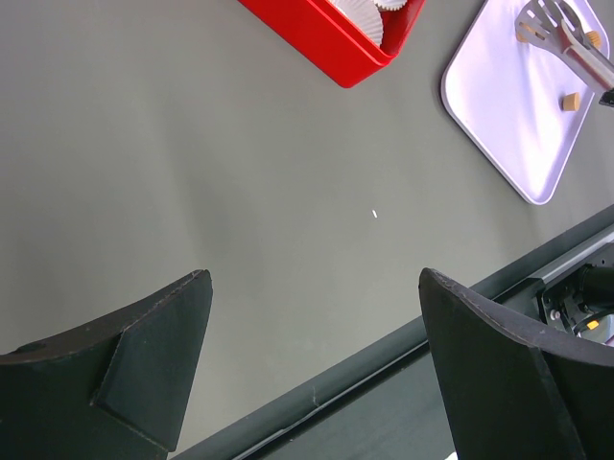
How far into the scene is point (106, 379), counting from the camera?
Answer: About 7.6 cm
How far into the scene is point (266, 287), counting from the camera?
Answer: About 31.3 cm
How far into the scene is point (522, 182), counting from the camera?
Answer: About 46.6 cm
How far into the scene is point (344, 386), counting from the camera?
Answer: About 35.5 cm
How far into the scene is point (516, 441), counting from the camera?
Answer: About 7.7 cm
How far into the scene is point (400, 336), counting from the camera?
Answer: About 38.3 cm
